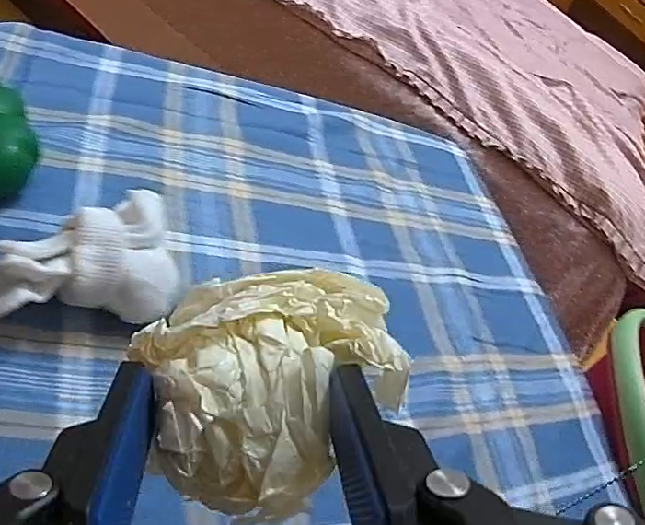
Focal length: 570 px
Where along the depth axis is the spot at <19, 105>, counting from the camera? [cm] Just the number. 25.4
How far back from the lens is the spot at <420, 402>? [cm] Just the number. 28.3
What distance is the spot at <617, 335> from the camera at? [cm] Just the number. 37.8
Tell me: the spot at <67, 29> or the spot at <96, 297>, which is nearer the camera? spot at <96, 297>
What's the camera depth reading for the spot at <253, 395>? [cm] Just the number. 11.4
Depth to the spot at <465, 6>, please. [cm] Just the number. 117.5
